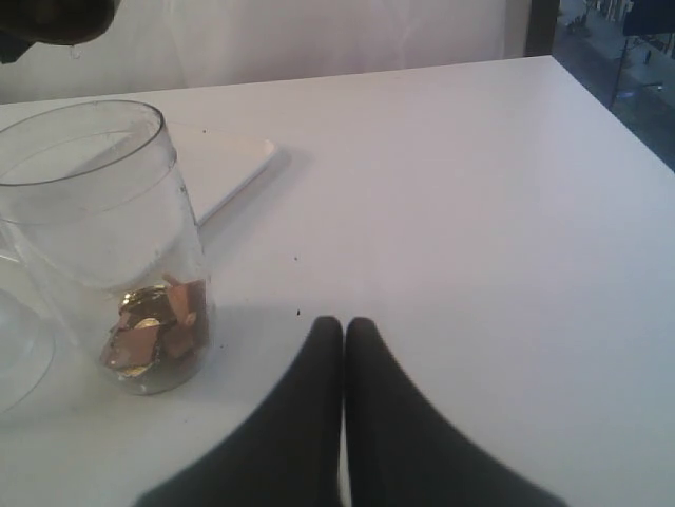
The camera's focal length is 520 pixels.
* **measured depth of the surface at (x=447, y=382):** 0.293m
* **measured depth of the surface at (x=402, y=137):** 0.542m
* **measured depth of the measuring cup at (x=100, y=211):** 0.221m
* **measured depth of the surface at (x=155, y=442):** 0.280m
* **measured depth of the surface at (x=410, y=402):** 0.082m
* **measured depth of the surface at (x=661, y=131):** 1.995m
